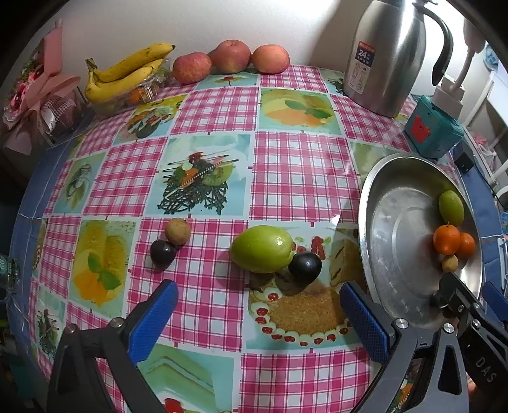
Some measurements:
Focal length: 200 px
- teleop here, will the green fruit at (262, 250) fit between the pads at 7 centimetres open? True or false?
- True.
